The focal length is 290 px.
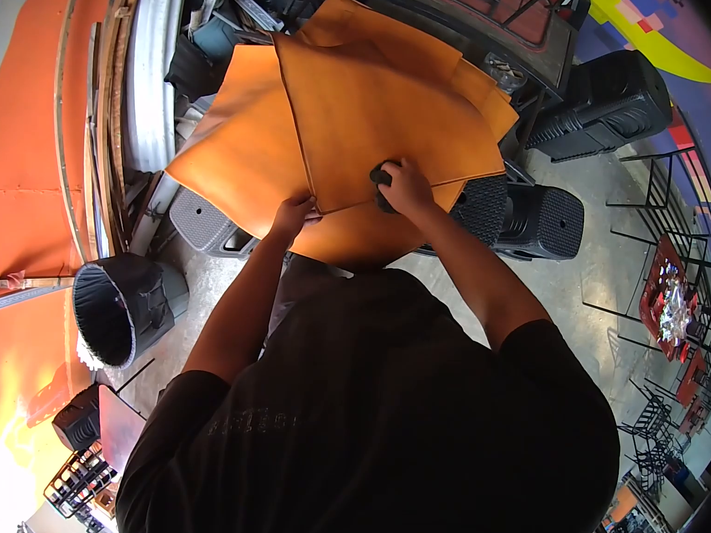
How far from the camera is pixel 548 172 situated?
1.443 meters

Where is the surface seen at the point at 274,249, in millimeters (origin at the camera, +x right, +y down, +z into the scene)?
(-153, -32, 530)

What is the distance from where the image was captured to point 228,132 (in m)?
0.599

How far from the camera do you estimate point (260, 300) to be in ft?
1.544

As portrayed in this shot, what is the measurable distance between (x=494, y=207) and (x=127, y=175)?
82.04 inches

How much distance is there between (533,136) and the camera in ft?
4.348

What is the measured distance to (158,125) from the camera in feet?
3.758

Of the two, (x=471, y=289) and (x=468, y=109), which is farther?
(x=468, y=109)

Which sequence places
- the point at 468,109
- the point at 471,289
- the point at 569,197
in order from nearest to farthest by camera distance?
the point at 471,289 → the point at 468,109 → the point at 569,197

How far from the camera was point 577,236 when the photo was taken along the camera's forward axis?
94.2 cm

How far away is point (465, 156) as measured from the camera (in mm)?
636

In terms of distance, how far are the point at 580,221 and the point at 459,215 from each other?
2.392ft

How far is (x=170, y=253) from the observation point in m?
1.557

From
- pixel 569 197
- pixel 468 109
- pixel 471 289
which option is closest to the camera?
pixel 471 289

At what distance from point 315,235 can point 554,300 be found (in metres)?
1.642

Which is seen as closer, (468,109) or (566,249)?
(468,109)

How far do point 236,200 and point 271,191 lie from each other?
0.312 ft

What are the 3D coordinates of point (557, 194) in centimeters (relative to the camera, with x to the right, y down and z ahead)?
(82.8, -29.0, 92.3)

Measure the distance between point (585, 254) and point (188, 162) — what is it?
2209 mm

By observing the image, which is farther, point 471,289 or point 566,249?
point 566,249

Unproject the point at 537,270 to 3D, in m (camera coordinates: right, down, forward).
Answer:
(1.109, 0.027, 1.481)

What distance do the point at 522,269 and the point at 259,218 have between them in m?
1.442

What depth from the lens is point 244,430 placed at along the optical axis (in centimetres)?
19.0
